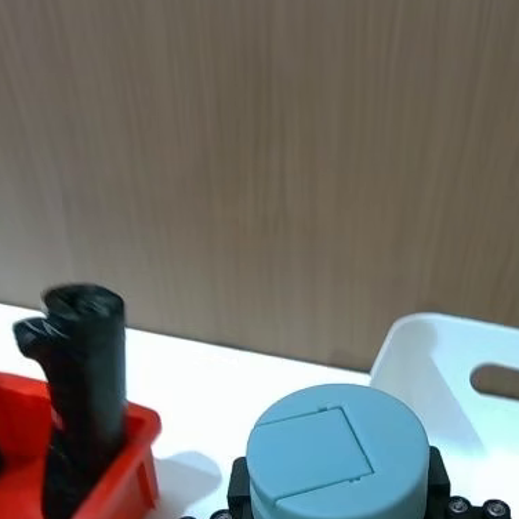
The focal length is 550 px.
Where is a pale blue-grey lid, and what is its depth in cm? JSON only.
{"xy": [337, 452], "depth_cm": 13.3}
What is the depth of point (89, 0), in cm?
39.1
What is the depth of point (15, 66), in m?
0.433
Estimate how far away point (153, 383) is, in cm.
48.9
